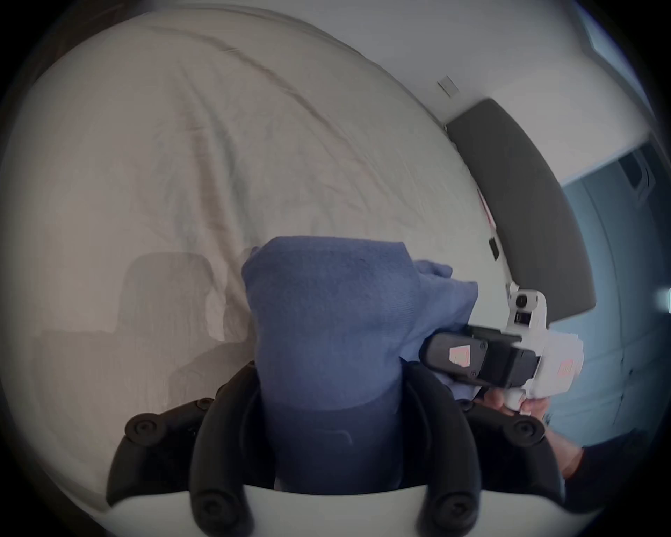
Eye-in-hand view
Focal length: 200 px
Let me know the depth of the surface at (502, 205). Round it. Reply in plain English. That's 83 centimetres.
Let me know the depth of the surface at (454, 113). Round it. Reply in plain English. That's 101 centimetres.
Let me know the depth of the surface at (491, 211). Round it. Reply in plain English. That's 89 centimetres.
